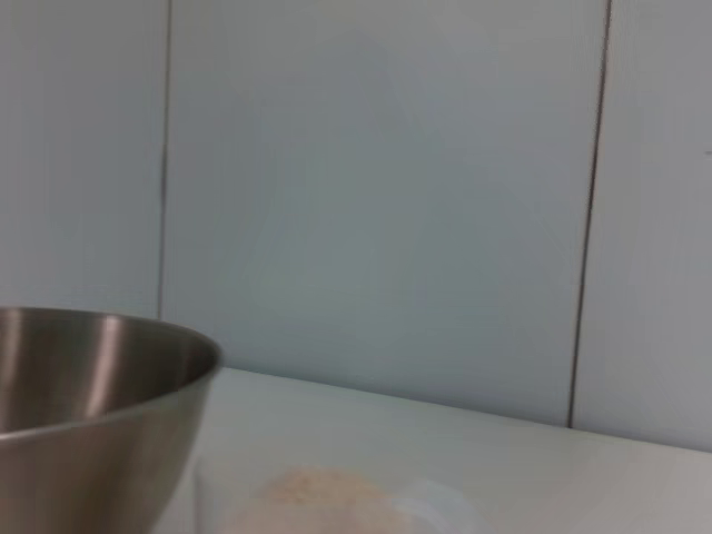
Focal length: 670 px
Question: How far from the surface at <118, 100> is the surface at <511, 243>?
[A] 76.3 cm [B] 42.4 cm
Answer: [B]

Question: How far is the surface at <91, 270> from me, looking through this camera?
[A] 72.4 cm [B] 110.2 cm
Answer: [A]

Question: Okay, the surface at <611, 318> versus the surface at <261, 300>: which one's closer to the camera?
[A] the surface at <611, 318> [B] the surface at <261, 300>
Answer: [A]

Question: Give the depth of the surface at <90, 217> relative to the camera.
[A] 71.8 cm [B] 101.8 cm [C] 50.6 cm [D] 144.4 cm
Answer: [A]

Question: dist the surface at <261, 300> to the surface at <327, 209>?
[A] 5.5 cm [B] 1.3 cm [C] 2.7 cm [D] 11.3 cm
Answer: [D]

